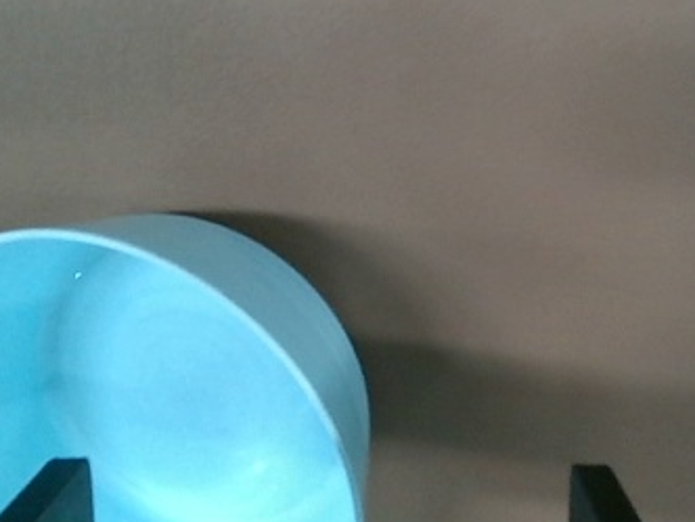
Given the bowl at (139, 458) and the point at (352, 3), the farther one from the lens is the bowl at (139, 458).
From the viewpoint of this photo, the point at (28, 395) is 23.0 cm away.
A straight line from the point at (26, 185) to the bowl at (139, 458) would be 8.2 cm long.
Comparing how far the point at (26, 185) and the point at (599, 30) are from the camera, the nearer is the point at (599, 30).
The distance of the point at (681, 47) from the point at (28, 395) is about 18.9 cm.
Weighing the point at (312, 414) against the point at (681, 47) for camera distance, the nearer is the point at (681, 47).
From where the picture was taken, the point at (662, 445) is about 19.1 cm away.
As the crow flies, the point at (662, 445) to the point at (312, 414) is 8.6 cm.
